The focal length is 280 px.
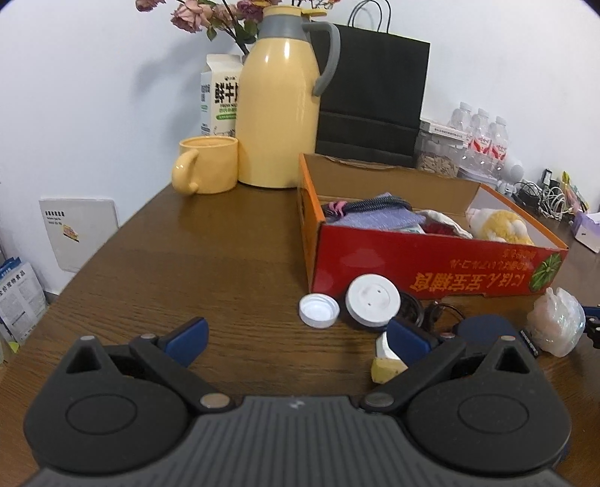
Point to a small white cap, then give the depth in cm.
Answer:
(319, 310), 21.0 cm

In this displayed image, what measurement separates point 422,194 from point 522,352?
39.9cm

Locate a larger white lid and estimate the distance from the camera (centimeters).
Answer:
(373, 302), 19.8 centimeters

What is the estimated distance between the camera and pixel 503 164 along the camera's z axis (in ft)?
1.958

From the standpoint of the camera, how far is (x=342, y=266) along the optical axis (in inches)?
8.35

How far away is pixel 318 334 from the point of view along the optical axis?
0.202 m

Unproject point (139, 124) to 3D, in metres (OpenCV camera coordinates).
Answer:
(-0.436, -0.346, 0.626)

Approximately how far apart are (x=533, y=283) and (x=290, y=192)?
0.379 metres

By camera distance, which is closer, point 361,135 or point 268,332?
point 268,332

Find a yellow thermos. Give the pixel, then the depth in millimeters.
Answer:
(279, 109), 385 millimeters

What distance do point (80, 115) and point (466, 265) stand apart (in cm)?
99.8

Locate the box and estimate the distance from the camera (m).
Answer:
(413,262), 0.213 m

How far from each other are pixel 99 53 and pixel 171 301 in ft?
2.689

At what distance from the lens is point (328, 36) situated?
17.40 inches

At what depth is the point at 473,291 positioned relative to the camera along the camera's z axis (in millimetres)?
241

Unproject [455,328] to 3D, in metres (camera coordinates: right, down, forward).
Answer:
(0.116, 0.058, 0.178)

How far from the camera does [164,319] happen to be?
0.650 ft

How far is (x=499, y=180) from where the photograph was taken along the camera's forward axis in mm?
643

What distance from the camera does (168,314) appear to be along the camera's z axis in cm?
20.3

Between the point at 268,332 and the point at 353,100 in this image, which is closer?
the point at 268,332

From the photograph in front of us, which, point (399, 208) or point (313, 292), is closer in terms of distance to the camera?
point (313, 292)
